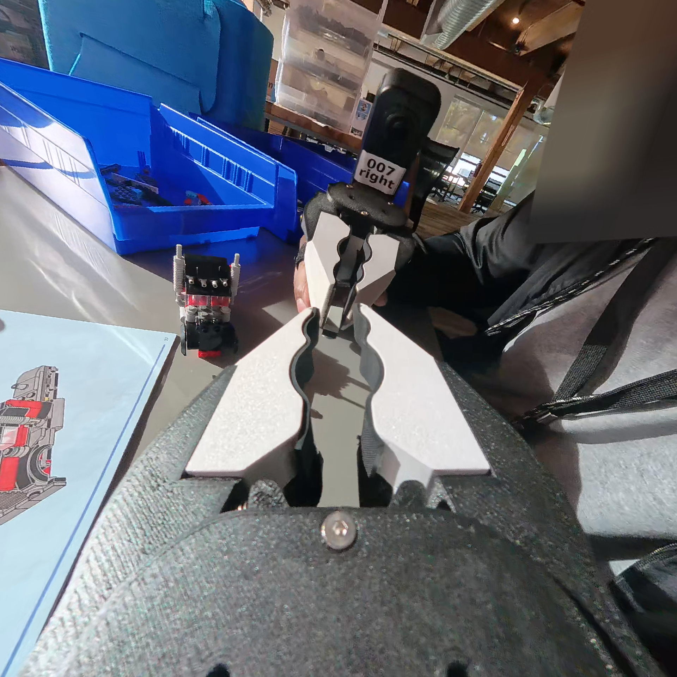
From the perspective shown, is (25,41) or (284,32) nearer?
(284,32)

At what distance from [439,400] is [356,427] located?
14.8cm

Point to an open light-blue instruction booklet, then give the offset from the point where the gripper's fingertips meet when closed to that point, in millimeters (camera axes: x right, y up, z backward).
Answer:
[73, 421], offset (-148, -62, -6)

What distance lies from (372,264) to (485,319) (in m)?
0.314

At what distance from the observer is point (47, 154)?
0.269 meters

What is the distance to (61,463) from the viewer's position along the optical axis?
0.465ft

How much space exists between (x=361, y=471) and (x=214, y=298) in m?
0.169

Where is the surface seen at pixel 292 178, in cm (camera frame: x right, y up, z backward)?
(-6.1, 21.5, -38.1)

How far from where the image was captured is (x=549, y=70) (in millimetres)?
4844

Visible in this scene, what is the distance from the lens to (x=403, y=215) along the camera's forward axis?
0.249 metres

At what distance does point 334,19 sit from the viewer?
4.306 ft

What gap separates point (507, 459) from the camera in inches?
2.59

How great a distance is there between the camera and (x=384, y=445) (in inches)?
2.72

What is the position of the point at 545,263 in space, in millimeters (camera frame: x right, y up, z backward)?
(233, 84, -320)

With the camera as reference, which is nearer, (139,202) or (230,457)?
(230,457)

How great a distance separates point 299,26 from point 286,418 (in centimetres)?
193.4

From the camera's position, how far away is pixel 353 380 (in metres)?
0.257

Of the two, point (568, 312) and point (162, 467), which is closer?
point (162, 467)
